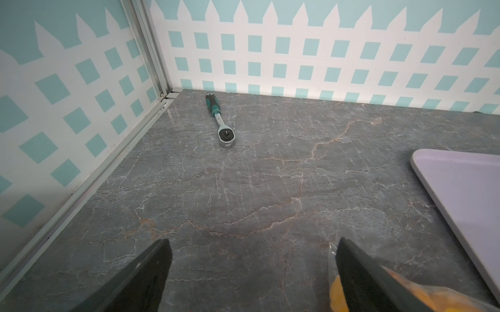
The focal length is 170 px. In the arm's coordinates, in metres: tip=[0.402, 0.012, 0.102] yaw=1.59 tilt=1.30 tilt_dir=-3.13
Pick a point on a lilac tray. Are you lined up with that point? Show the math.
Lilac tray: pixel (459, 177)
Spot straight below the gripper: (249, 291)
Error right in the image ≈ 0.293 m
Error up in the image ≈ 0.119 m
Image right, in the arm's axes = (cos(yaw), sin(yaw)) = (cos(1.59), sin(1.59)) = (-0.019, 1.000)
Image up, in the arm's axes = (-sin(yaw), cos(yaw)) = (-1.000, -0.019)
Move = error right × image right + error up × image up = 0.293 × (-0.019, 1.000) + 0.119 × (-1.000, -0.019) = (-0.125, 0.291) m
Goal = tip + move = (0.402, 0.012) + (-0.125, 0.291) = (0.277, 0.303) m
Distance to move = √((-0.125)² + 0.291²) = 0.317 m
Lined up (within 0.02 m)? 0.317 ≥ 0.02, so no
